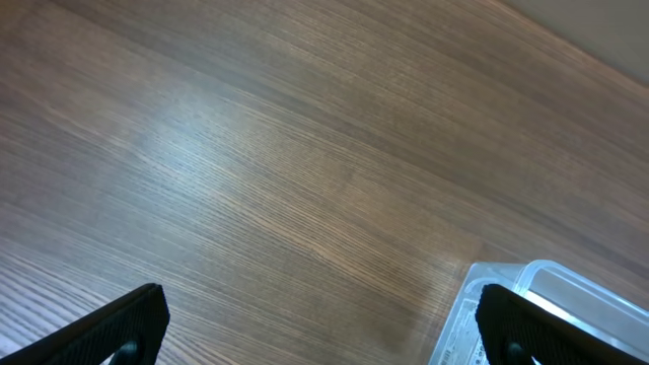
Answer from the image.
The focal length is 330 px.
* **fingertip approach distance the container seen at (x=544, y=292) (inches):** 8.0
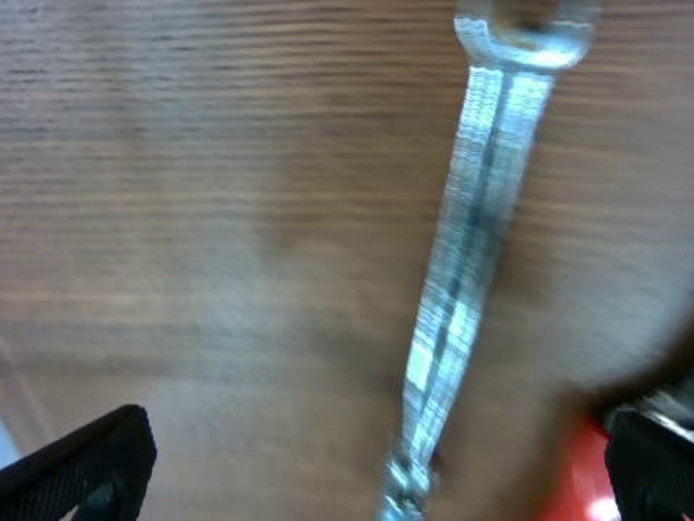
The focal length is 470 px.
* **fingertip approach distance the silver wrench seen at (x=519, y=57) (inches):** 1.1
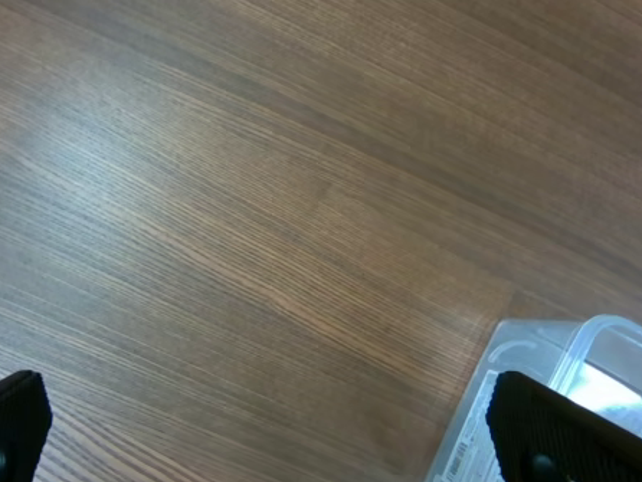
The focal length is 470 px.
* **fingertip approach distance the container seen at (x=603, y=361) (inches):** 8.1
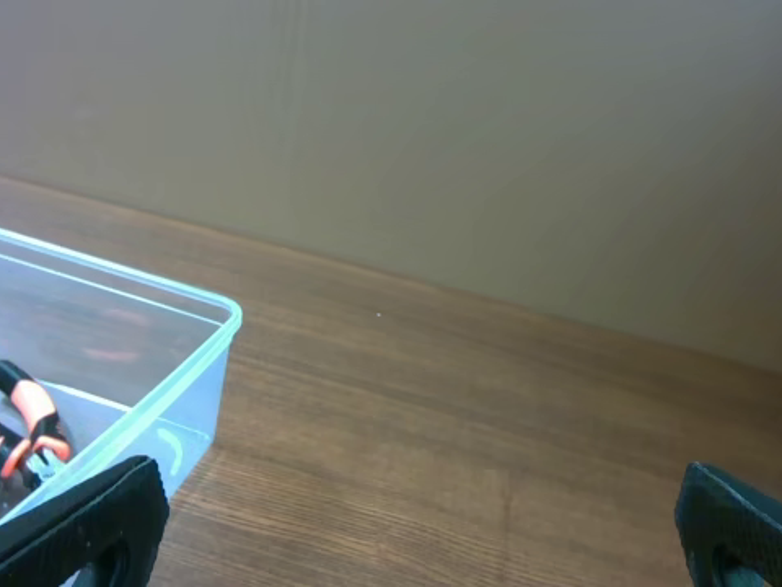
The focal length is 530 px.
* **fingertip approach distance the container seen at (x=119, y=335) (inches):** 8.5
